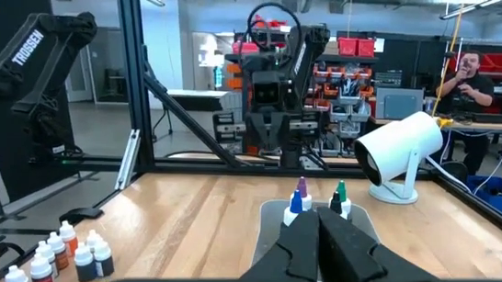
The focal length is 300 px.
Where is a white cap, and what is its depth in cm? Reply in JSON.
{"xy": [15, 279], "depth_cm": 30.5}
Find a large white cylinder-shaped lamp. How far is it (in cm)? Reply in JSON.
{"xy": [391, 150], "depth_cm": 57.7}
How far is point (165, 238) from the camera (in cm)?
46.0
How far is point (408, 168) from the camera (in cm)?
58.6
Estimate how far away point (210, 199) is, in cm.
59.8
